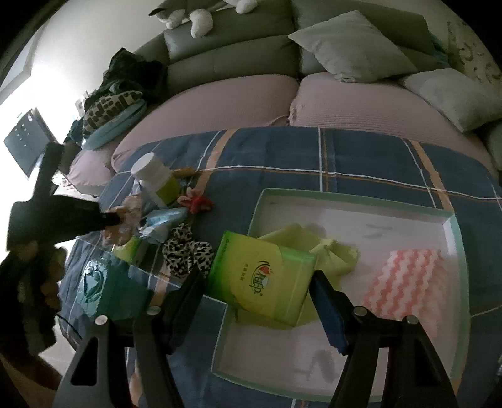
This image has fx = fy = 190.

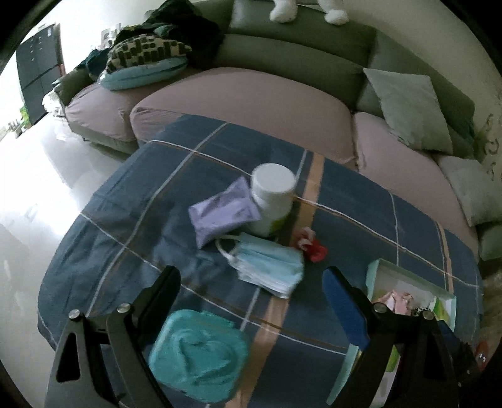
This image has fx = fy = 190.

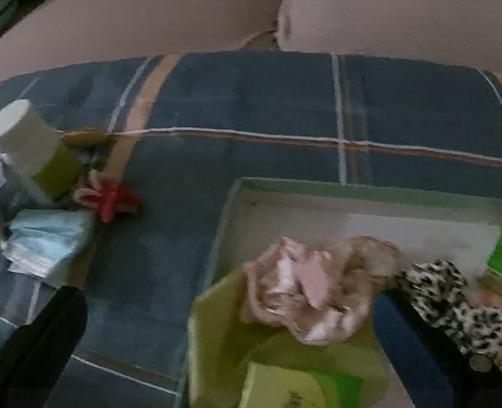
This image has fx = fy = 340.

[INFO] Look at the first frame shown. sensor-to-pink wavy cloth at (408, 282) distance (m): 0.141
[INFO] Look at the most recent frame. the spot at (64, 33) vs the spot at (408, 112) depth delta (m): 0.221
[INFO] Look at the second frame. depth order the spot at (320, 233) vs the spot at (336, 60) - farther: spot at (336, 60)
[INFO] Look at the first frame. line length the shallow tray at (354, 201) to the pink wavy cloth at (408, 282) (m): 0.119
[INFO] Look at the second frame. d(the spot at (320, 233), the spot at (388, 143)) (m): 0.521
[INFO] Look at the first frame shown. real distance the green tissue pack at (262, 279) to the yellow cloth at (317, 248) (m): 0.120
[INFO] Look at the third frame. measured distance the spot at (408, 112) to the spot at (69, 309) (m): 0.312
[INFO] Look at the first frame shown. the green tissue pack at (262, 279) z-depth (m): 0.105
